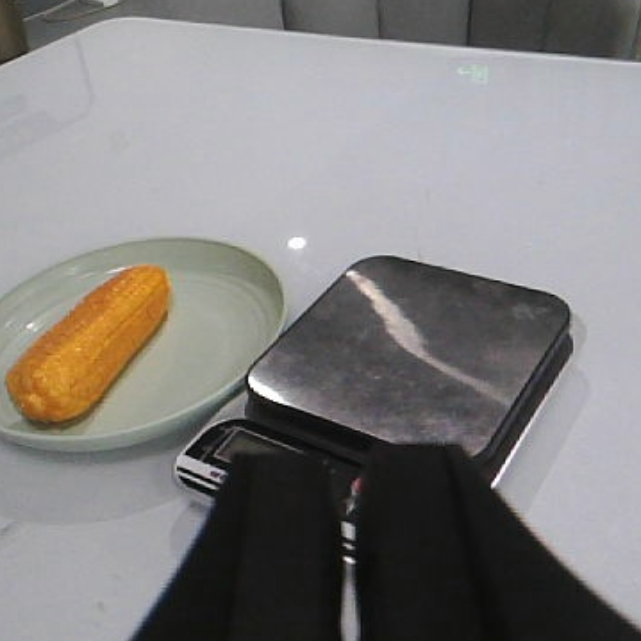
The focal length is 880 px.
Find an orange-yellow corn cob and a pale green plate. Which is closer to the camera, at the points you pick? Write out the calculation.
Orange-yellow corn cob: at (72, 365), depth: about 47.8 cm
Pale green plate: at (227, 302), depth: about 56.4 cm
Comparison: 47.8 < 56.4
Closer to the camera: orange-yellow corn cob
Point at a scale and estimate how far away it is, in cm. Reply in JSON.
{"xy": [409, 354], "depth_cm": 45.3}
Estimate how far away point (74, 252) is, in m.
0.66
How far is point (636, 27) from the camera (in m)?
1.02
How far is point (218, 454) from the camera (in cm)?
42.9
